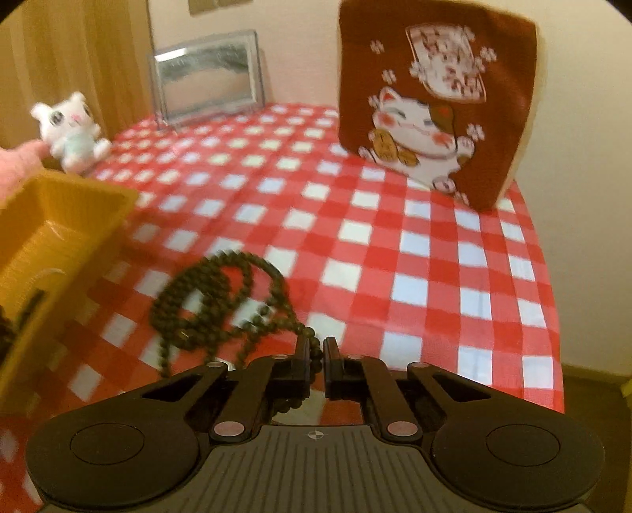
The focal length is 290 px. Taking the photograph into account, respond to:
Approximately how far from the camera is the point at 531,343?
7.10 inches

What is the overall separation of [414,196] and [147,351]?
301mm

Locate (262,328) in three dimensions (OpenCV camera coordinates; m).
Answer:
(-0.037, 0.039, 0.203)

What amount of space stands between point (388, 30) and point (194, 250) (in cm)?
30.9

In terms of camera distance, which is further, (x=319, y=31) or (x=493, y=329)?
(x=319, y=31)

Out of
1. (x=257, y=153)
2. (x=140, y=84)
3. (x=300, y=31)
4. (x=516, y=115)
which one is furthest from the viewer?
(x=140, y=84)

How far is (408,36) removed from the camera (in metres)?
0.222

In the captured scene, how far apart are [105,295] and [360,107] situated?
35.4cm

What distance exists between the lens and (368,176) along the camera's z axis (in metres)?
0.335

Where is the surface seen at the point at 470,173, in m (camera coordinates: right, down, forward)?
(0.164, -0.105, 0.270)

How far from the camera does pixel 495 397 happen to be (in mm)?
62

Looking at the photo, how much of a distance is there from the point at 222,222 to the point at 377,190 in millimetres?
172

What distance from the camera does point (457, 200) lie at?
30.0 centimetres

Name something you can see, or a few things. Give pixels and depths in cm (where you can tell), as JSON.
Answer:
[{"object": "brown cat-print cushion", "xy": [435, 99], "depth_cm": 25.2}, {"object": "red-checked bench", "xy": [395, 253], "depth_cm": 24.9}, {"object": "red-and-white checked tablecloth", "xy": [415, 253], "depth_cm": 24.9}, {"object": "long dark wooden bead necklace", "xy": [221, 300]}]

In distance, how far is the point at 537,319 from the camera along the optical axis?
0.635ft

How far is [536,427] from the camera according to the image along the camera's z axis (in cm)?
4.6

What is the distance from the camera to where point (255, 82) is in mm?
476

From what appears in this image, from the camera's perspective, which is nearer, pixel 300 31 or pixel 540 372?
pixel 540 372
